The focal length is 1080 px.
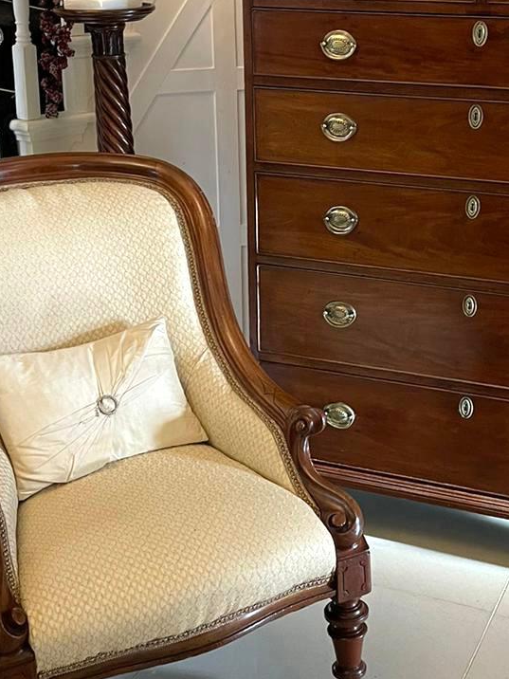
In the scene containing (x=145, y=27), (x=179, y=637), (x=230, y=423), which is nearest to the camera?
(x=179, y=637)

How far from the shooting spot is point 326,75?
2374mm

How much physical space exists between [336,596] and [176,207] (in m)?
0.87

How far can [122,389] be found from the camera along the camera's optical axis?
2.19m

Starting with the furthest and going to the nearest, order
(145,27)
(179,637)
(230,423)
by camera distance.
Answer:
1. (145,27)
2. (230,423)
3. (179,637)

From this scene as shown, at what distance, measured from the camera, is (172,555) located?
186cm

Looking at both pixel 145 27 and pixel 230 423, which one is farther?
pixel 145 27

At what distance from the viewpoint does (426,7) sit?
222 cm

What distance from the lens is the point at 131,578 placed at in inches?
71.8

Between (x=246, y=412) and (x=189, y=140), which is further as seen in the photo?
(x=189, y=140)

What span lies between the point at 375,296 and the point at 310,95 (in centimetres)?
48

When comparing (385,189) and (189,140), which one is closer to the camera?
(385,189)

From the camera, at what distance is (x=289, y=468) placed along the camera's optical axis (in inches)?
82.0

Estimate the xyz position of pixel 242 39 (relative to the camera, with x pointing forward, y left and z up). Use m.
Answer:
(2.79, 0.03, 0.79)

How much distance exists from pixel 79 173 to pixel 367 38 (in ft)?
2.25

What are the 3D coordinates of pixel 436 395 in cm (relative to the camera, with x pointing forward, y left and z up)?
(250, -42, -13)

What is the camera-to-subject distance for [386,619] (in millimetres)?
2413

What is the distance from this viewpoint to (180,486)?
6.71 feet

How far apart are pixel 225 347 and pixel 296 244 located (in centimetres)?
38

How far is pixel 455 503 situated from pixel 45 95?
1510 mm

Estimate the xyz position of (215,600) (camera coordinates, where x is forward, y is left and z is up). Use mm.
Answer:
(1868, 63, -433)

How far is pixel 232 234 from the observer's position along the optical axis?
3.24 m

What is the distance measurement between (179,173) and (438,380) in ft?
2.48
